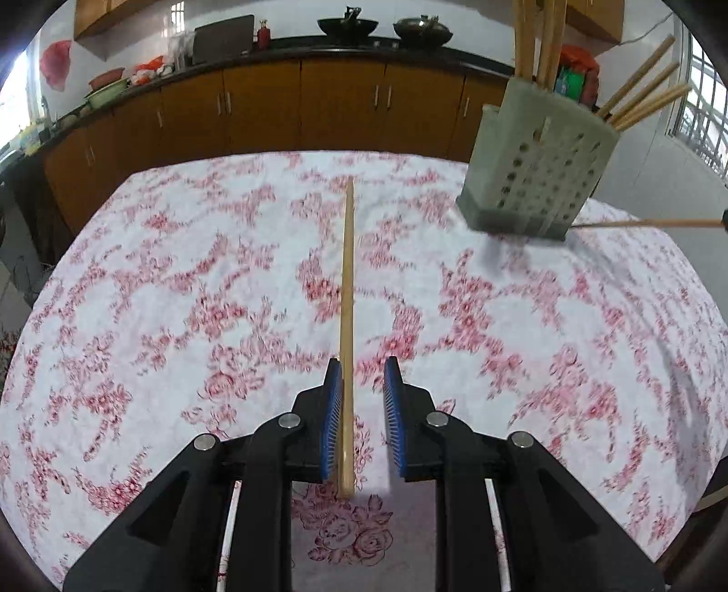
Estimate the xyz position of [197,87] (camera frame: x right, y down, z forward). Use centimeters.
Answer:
(-81.2, -102.1, 90.4)

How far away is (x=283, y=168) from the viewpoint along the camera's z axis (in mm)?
291

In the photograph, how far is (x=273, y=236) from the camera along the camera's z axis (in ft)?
0.70

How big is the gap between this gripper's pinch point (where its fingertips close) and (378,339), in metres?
0.03

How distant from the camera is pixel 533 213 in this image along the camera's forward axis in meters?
0.23

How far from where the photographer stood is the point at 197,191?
258 mm

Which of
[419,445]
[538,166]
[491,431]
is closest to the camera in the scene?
[419,445]

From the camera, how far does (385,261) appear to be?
20.2 cm

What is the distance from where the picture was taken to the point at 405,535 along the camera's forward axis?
92 mm

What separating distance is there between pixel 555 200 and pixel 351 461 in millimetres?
272

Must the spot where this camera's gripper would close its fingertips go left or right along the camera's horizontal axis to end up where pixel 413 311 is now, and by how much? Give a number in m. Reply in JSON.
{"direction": "right", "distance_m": 0.032}

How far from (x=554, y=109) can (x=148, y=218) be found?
385 millimetres

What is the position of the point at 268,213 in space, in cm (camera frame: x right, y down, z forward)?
(-8.4, -7.3, 23.2)

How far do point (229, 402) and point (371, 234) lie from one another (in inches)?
6.30

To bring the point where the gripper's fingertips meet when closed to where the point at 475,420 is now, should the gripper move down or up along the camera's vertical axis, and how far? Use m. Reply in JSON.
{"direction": "down", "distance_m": 0.032}

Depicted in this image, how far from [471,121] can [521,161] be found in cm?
131.5

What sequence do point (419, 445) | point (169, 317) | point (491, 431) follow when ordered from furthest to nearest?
point (169, 317) > point (491, 431) > point (419, 445)

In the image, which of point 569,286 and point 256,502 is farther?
point 569,286

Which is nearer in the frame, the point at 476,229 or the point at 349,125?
the point at 476,229

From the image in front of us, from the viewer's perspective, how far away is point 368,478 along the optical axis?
0.365ft

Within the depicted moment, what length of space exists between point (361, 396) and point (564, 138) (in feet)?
0.81

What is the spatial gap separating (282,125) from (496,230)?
1.30m

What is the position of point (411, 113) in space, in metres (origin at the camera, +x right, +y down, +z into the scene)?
(0.233, -0.882, 1.138)

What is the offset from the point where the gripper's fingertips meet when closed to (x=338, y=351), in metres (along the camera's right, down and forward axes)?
(-0.013, -0.004, 0.023)

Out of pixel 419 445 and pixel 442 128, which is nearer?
pixel 419 445

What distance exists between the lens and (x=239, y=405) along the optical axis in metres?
0.13

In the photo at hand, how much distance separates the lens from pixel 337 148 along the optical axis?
1280mm
